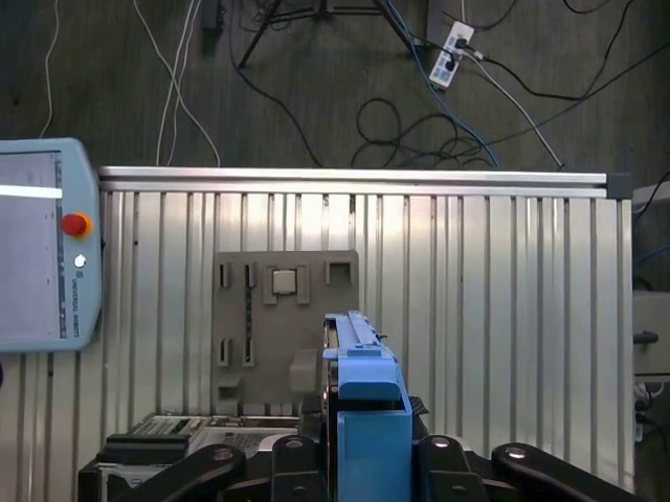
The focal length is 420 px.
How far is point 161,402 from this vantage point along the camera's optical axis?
0.602 metres

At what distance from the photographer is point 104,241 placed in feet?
1.996

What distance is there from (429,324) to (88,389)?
1.667 feet

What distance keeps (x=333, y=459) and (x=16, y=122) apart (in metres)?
1.849

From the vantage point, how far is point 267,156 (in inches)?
57.69

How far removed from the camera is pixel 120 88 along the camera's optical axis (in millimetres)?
1474

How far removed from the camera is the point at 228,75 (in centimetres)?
147.2

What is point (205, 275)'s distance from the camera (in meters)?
0.608

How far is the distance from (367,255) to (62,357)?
473 mm

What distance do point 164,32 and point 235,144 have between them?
0.482 meters

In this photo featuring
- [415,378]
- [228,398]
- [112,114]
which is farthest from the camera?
[112,114]

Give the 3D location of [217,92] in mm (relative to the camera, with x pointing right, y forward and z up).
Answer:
(-410, 1471, 581)

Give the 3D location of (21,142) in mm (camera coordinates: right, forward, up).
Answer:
(-435, 575, 158)

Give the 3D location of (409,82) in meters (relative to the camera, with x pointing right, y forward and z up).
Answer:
(0.275, 1.474, 0.619)

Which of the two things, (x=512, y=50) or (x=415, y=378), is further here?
(x=512, y=50)

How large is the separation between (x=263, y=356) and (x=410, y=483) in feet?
1.632

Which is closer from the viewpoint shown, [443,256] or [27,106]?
[443,256]

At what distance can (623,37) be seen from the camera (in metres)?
1.490

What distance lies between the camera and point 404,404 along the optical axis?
12.6cm

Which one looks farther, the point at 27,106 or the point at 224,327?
the point at 27,106

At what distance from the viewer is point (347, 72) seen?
1.473 meters

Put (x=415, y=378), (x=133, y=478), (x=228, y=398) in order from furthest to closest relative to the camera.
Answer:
(x=415, y=378)
(x=228, y=398)
(x=133, y=478)

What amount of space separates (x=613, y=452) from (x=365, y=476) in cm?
67.0
